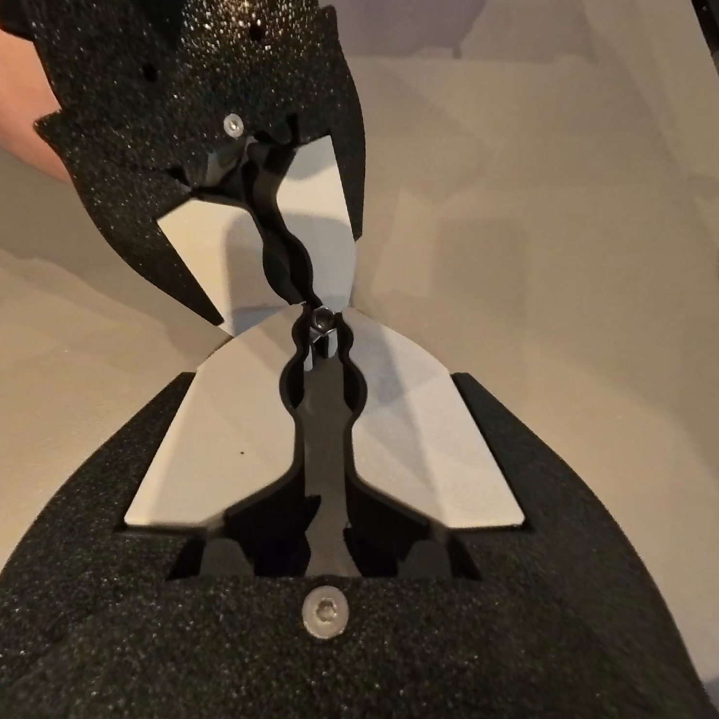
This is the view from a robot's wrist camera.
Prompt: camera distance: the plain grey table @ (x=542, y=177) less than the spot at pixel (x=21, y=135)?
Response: No

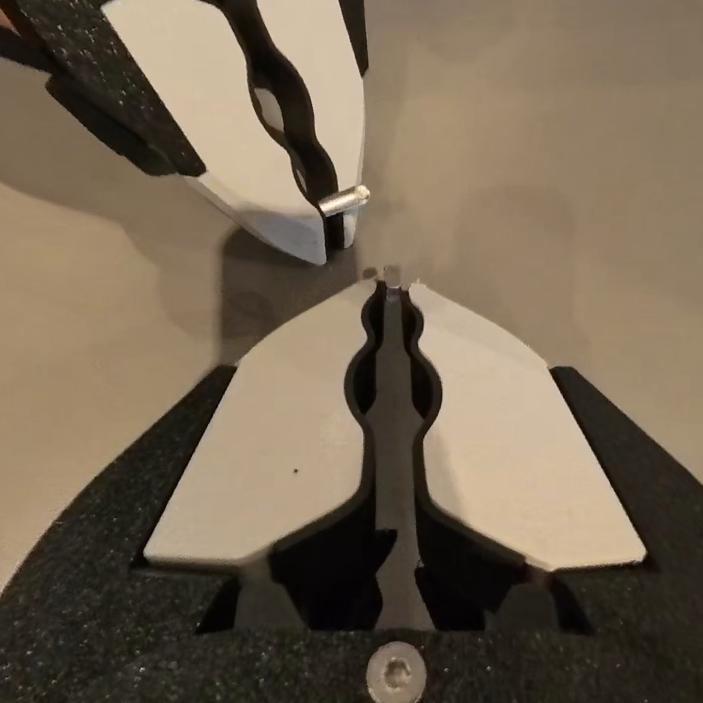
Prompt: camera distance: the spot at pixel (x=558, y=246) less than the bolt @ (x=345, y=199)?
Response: No

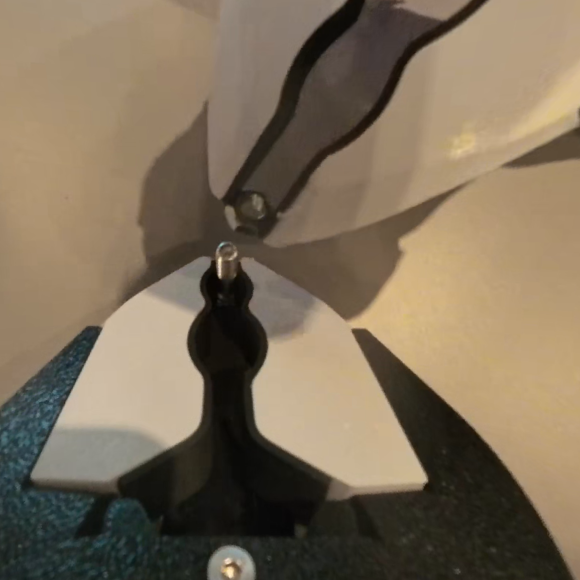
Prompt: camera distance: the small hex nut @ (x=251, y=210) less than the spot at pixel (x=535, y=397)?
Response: Yes

